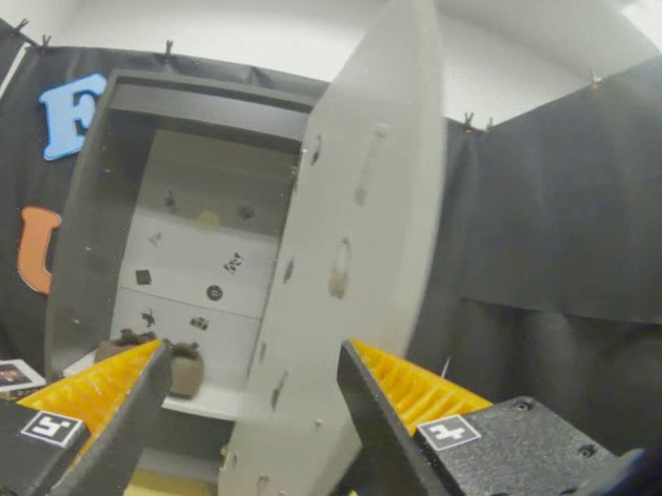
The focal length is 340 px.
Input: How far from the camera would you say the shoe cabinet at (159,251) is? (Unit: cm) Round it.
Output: around 73 centimetres
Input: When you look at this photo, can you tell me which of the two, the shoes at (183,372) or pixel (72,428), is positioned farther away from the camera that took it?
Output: the shoes at (183,372)
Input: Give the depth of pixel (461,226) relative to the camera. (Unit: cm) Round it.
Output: around 108 centimetres
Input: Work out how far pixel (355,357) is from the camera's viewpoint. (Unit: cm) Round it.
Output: around 14 centimetres
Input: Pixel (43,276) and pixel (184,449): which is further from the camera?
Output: pixel (43,276)
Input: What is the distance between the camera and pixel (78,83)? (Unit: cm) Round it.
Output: around 76 centimetres
